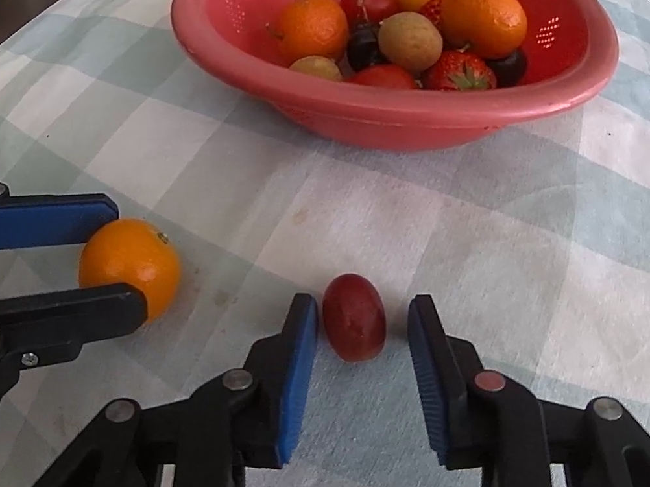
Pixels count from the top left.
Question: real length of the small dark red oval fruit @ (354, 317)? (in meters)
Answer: It measures roughly 0.028 meters.

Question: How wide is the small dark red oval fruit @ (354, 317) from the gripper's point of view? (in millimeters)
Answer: About 20 millimeters.

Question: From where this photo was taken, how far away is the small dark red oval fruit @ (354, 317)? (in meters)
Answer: 0.115 meters, roughly.

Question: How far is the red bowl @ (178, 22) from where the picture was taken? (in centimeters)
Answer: The depth is 12.7 centimeters.

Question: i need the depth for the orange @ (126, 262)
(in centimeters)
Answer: About 10.2 centimeters.

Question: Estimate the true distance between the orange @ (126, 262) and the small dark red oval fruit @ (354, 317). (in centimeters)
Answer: I'd say 7.1 centimeters.

